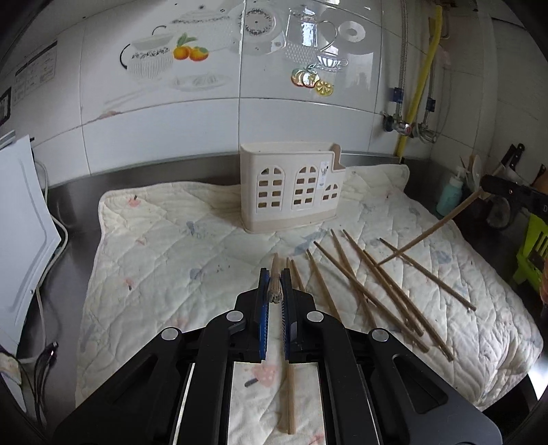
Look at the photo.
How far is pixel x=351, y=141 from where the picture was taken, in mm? 469 mm.
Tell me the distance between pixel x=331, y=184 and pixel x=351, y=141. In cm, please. 17.9 cm.
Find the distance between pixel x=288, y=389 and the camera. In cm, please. 15.7 cm.
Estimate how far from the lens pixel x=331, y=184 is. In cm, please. 37.5 cm.
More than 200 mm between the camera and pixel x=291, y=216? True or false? True.
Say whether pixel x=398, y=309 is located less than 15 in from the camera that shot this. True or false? True.
